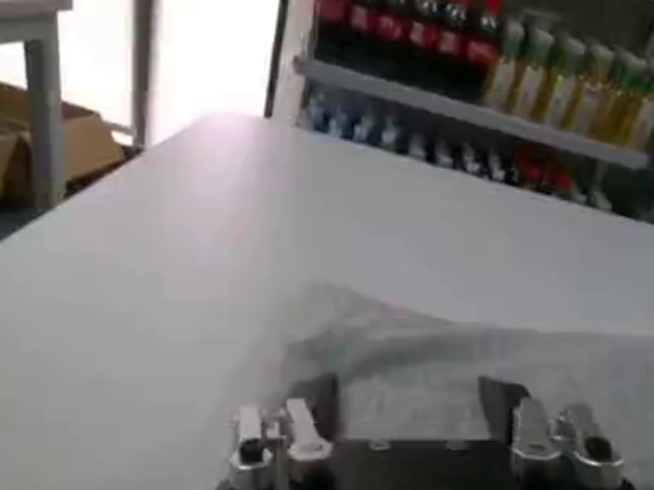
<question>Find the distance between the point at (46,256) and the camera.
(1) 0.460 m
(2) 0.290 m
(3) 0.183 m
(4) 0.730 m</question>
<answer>(2)</answer>
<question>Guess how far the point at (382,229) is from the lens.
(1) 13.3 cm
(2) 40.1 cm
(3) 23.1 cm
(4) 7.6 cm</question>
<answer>(2)</answer>
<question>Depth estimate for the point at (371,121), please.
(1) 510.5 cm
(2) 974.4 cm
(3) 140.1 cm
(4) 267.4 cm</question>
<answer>(3)</answer>
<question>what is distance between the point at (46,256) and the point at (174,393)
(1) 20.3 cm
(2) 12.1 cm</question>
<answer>(2)</answer>
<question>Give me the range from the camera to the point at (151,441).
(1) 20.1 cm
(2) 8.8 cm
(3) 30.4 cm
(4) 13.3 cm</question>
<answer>(1)</answer>
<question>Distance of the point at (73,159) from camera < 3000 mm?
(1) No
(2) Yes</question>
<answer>(2)</answer>
